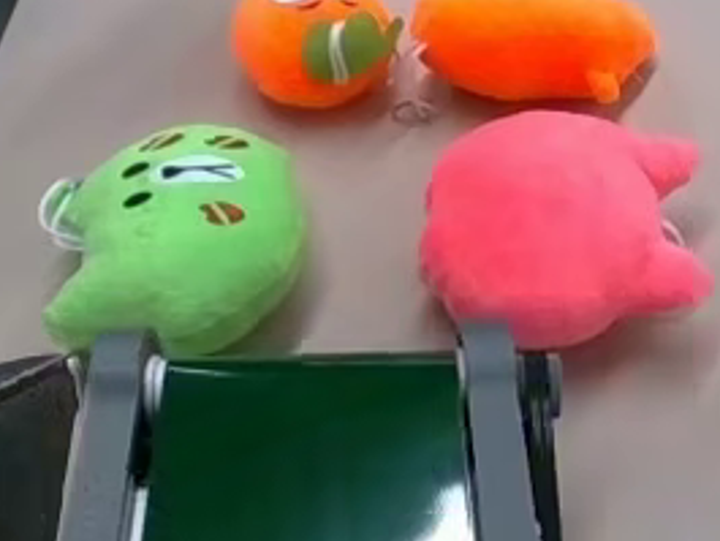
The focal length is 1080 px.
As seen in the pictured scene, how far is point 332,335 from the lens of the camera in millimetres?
372

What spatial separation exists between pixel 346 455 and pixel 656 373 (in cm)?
13.7

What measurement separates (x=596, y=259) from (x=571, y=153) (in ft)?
0.138

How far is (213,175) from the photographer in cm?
36.5

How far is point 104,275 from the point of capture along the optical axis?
0.348 meters

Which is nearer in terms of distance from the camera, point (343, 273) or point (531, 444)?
point (531, 444)

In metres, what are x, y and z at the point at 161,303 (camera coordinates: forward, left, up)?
(0.339, 0.063, -0.010)

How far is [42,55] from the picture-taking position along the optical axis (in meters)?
0.502

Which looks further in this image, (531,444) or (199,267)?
(199,267)

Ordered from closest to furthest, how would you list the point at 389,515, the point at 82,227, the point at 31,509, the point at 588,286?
1. the point at 31,509
2. the point at 389,515
3. the point at 588,286
4. the point at 82,227

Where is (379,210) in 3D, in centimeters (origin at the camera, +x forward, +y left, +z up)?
(41.8, -0.7, 2.3)

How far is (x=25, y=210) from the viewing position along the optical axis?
42.8 cm

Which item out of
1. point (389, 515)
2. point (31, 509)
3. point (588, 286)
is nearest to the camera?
point (31, 509)

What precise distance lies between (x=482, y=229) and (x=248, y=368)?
0.329 feet

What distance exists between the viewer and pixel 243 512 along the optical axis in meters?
0.256

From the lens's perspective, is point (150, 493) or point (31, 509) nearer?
point (31, 509)

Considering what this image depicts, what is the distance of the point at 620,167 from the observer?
36.2 cm

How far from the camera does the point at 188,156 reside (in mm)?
371

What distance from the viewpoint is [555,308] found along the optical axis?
334 millimetres

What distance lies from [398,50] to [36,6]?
18.5 centimetres

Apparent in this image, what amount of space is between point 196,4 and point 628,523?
0.335 meters

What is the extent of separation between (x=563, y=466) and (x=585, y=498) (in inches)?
0.51

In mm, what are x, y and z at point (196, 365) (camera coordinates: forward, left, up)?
(288, 44, -26)
